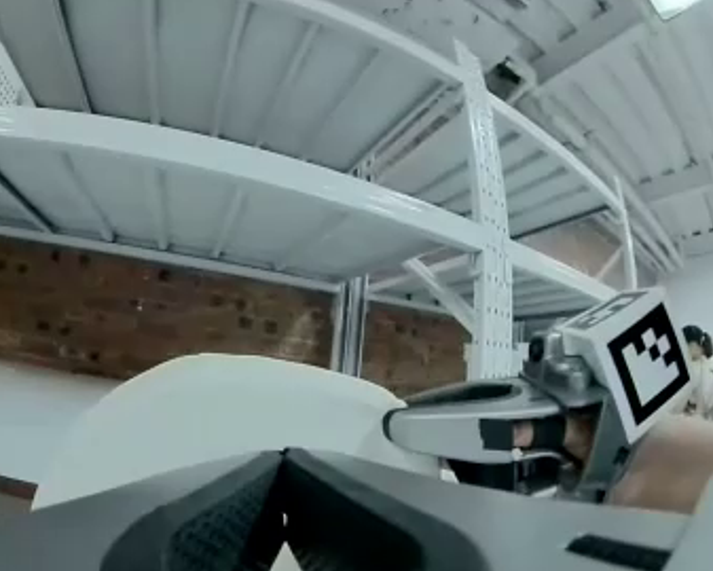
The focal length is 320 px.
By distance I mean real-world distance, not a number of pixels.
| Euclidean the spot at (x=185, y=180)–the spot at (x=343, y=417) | 49.0 centimetres. |
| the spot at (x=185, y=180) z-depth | 48.7 centimetres. |
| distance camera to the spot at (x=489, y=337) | 59.3 centimetres. |
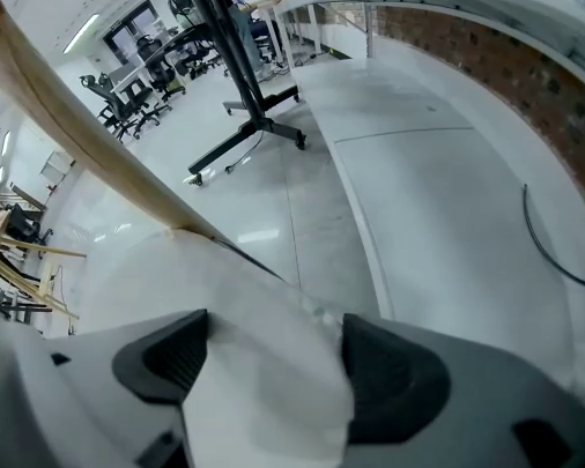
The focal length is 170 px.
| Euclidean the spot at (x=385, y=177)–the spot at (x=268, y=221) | 42.3 centimetres. |
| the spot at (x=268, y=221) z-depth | 65.8 centimetres. |
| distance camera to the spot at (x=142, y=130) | 178.1 centimetres. |
